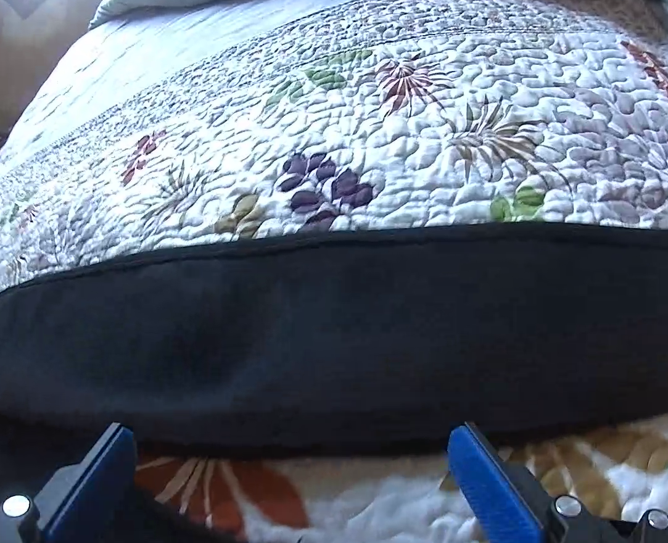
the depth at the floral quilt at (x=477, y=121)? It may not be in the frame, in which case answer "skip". 26.0 cm
